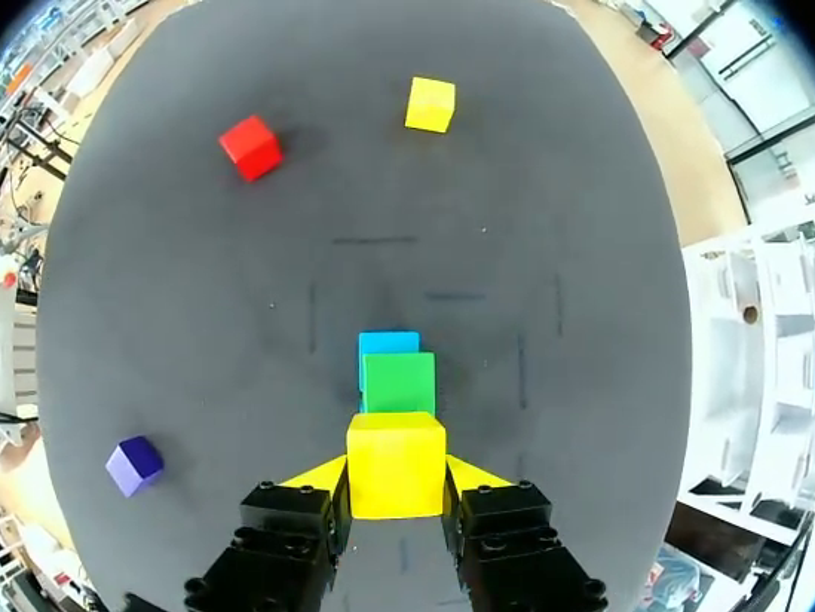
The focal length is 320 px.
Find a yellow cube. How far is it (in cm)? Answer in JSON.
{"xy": [432, 97], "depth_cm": 16.0}
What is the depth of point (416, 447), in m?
0.098
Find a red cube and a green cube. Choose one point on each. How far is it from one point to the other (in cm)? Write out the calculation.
Red cube: pixel (251, 144), depth ~ 14.9 cm
Green cube: pixel (400, 379), depth ~ 12.2 cm
Gap in the image plane ~ 16.9 cm
Depth gap = 14.9 - 12.2 = 2.7 cm
Distance = sqrt(gap in the image plane**2 + depth gap**2) = sqrt(16.9**2 + 2.7**2) = 17.1 cm
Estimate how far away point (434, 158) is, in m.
0.188
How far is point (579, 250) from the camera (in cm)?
19.5
